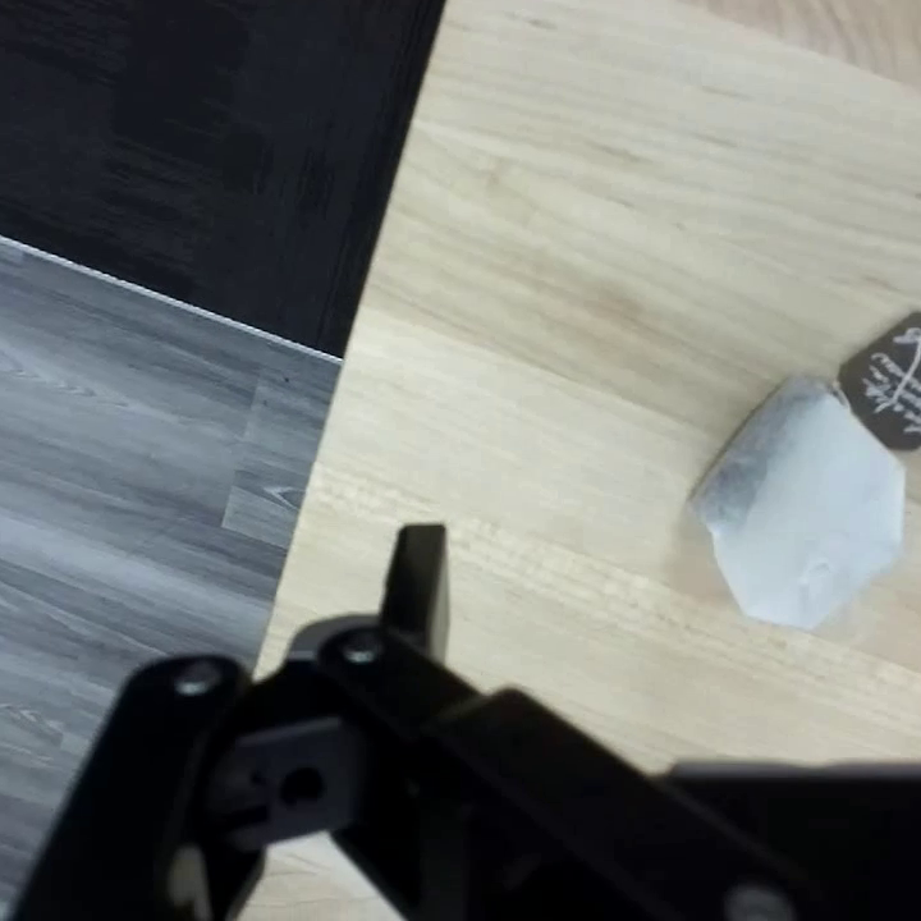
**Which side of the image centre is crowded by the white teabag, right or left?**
Right

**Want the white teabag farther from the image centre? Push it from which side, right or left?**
Left

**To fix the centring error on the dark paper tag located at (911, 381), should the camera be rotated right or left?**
Right

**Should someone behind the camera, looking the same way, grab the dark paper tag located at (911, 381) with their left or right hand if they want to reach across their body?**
Left

